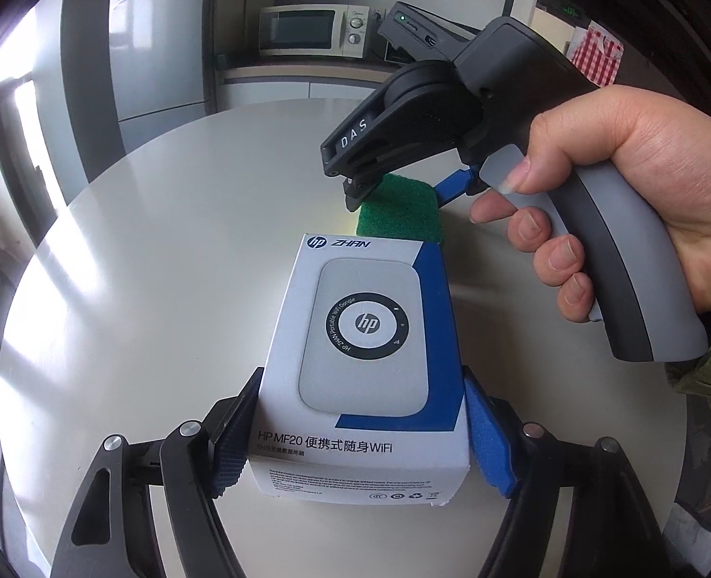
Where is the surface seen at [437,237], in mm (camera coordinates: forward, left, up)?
(192, -56, 36)

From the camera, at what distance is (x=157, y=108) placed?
84.7cm

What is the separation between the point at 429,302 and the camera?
0.414 feet

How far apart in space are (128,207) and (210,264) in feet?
0.513

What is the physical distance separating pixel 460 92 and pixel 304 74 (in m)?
1.076

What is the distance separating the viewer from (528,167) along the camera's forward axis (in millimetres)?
88

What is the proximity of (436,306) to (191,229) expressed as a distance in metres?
0.199

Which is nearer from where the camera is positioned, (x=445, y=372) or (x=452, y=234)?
(x=445, y=372)

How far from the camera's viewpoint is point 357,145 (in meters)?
0.131

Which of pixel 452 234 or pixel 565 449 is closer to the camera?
pixel 565 449

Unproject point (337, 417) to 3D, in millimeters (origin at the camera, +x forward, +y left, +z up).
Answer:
(93, 6, -43)

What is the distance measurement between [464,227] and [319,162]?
0.170 m

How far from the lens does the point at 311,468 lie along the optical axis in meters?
0.082

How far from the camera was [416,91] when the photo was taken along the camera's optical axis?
99mm

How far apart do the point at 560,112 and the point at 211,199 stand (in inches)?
10.54

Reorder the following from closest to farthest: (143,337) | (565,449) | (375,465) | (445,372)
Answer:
(565,449)
(375,465)
(445,372)
(143,337)

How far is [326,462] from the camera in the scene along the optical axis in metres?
0.082

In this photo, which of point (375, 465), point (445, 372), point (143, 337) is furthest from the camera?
point (143, 337)

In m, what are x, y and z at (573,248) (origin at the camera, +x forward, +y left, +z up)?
(0.091, -0.086, 0.017)

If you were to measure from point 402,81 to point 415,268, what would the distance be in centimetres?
8.9

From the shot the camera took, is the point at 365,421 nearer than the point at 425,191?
Yes

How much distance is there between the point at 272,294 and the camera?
17.7 cm

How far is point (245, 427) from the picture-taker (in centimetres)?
8.3
